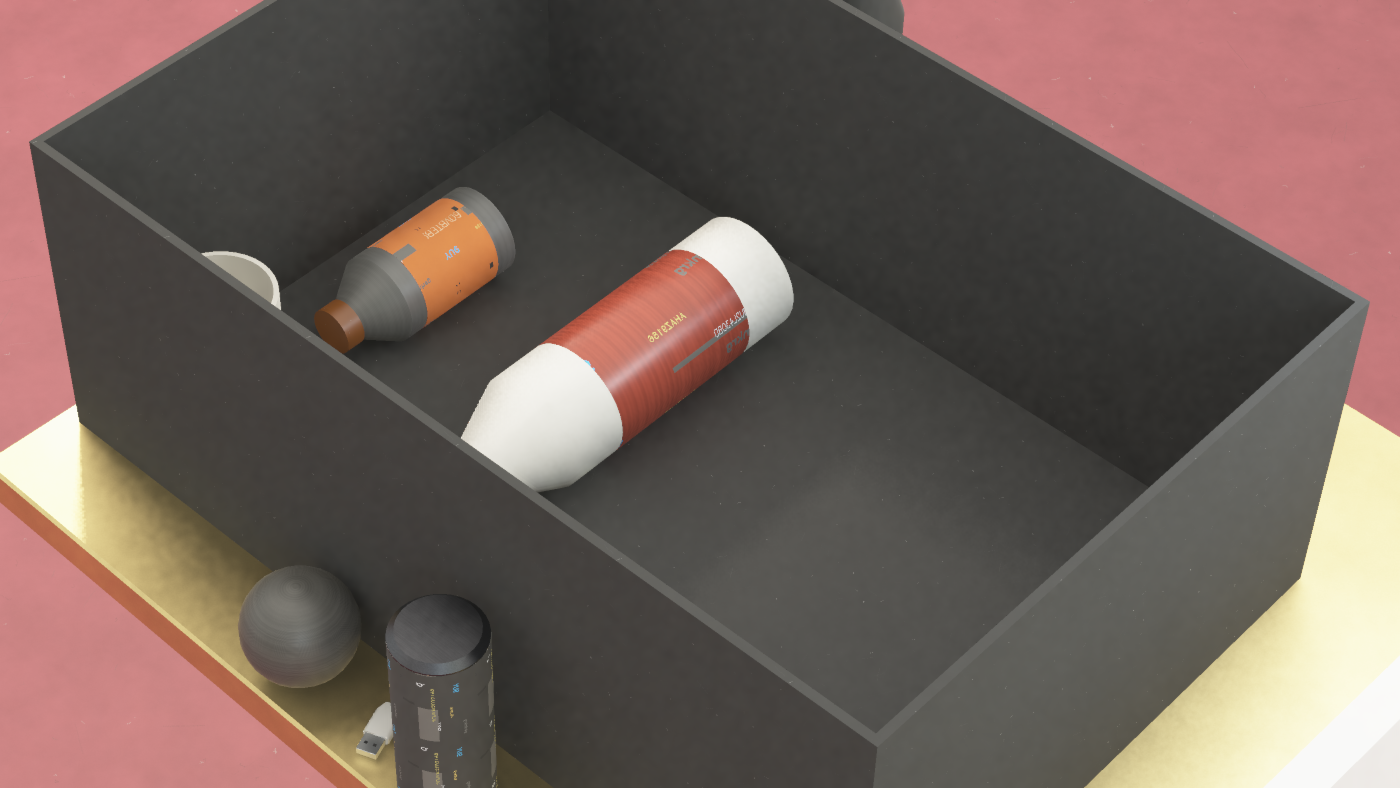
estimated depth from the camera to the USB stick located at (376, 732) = 1.64 metres
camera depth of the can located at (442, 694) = 1.52 metres
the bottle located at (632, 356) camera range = 1.75 metres
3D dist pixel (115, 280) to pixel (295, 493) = 0.15 metres
